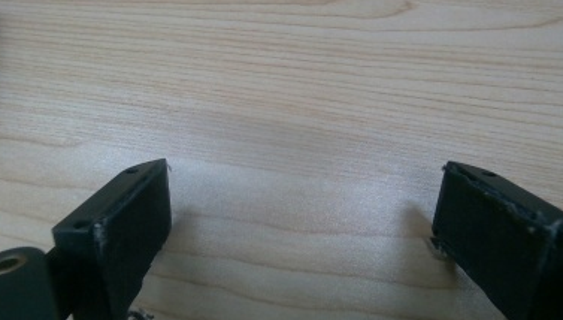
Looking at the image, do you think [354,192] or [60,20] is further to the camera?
[60,20]

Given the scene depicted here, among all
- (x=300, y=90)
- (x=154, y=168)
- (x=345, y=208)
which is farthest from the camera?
(x=300, y=90)

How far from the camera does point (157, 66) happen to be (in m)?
0.130

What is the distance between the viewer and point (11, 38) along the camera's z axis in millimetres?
136

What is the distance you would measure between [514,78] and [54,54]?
18.7 cm

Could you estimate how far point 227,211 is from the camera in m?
0.102

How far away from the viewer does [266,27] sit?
142 mm

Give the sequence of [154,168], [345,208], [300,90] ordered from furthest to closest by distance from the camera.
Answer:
[300,90], [345,208], [154,168]

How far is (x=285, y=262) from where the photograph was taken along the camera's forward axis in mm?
95

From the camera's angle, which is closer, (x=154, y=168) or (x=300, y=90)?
(x=154, y=168)

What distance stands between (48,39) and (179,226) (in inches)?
4.20

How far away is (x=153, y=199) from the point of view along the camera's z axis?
80 millimetres

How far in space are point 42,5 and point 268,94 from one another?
0.118 meters

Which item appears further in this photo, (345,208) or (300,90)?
(300,90)

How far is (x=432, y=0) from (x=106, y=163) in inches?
6.15

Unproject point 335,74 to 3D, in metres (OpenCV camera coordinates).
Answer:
(0.021, -0.034, 0.130)

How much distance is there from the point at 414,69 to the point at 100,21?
13.7 cm

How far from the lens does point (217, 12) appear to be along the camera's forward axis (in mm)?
146

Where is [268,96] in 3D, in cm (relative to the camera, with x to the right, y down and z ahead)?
(-0.5, -2.4, 12.4)

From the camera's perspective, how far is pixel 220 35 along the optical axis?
5.48 inches

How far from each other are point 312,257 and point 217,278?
0.028m

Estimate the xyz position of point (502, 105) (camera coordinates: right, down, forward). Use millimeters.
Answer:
(83, -21, 125)

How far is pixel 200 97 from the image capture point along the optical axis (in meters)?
0.123
